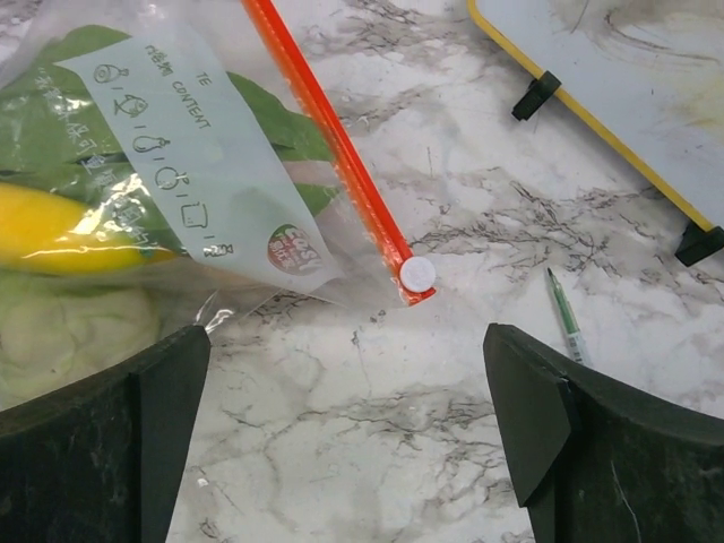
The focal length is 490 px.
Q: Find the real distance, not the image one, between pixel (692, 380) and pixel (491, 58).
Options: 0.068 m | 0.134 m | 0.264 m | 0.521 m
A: 0.264 m
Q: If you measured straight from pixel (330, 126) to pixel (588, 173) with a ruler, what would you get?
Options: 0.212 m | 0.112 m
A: 0.212 m
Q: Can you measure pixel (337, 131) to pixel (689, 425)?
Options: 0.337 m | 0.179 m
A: 0.179 m
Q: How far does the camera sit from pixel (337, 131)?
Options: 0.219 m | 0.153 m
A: 0.219 m
